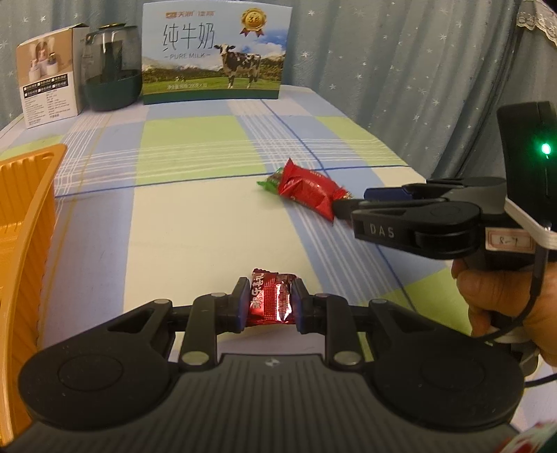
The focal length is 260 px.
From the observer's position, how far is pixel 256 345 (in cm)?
15.4

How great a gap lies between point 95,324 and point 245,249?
13.3 centimetres

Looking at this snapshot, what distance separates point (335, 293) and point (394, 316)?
0.357 ft

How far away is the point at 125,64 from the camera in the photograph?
1.162 ft

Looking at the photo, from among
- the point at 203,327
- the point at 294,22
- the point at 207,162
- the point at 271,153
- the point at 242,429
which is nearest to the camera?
the point at 242,429

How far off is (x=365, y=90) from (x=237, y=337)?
0.83m

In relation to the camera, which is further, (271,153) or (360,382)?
(271,153)

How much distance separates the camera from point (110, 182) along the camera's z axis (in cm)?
24.5

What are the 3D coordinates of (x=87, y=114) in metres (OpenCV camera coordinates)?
(-0.355, -0.205, 0.376)

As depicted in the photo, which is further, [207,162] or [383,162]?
[383,162]

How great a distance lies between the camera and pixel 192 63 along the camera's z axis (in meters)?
0.40

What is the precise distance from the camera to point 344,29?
0.59 meters

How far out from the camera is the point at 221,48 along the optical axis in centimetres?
39.5

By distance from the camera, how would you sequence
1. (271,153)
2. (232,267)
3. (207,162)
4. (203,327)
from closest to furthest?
(203,327)
(232,267)
(207,162)
(271,153)

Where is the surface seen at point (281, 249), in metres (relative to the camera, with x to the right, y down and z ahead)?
(0.007, 0.024, 0.216)

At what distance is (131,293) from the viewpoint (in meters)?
0.16

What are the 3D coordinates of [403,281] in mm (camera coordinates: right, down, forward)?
(117, 54, 206)

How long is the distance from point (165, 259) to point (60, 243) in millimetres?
110

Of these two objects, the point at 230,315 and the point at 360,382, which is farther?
the point at 230,315

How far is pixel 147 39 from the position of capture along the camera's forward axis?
335mm

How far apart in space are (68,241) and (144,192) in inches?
3.68

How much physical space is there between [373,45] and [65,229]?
0.87 m

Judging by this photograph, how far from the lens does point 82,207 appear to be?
0.699 feet
